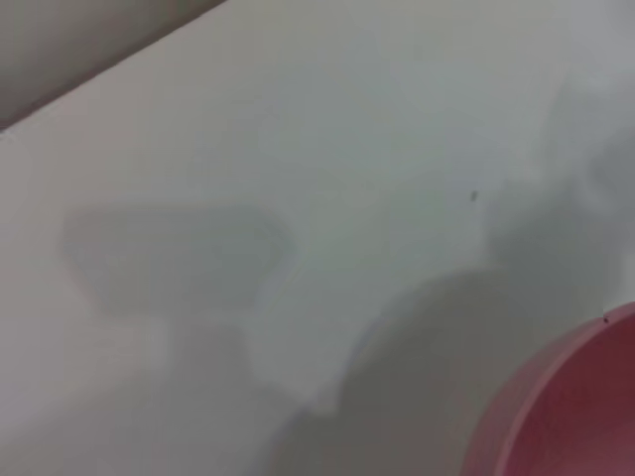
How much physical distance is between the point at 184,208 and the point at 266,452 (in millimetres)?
116

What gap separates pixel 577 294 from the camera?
284mm

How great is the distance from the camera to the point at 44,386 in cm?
25.2

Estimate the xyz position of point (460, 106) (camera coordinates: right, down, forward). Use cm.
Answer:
(7.8, -7.0, 31.8)

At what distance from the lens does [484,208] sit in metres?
0.297

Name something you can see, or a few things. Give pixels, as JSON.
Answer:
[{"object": "bowl", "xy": [580, 417]}]

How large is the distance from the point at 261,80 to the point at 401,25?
3.38 inches

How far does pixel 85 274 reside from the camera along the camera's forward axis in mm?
270

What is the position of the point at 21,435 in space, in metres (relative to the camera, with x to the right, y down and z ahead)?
(-0.116, 0.078, 0.244)

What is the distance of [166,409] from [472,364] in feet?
0.436

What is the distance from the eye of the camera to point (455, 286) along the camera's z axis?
0.921ft

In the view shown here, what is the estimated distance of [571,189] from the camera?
1.000 feet

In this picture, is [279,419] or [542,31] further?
[542,31]

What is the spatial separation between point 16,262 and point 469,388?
207mm

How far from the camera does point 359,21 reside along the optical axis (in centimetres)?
33.5

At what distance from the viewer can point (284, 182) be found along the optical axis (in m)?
0.294

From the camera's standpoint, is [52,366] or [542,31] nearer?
[52,366]
